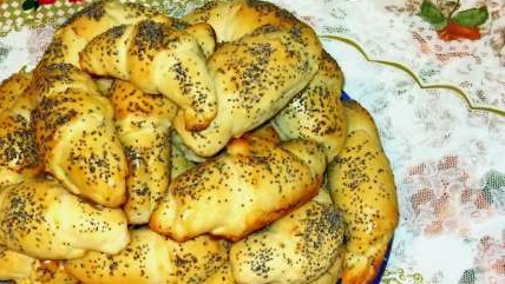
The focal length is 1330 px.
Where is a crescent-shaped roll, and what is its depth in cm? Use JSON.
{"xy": [241, 189], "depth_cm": 74.3}
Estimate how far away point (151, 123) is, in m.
0.763
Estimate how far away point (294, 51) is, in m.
0.772
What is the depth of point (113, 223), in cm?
73.3
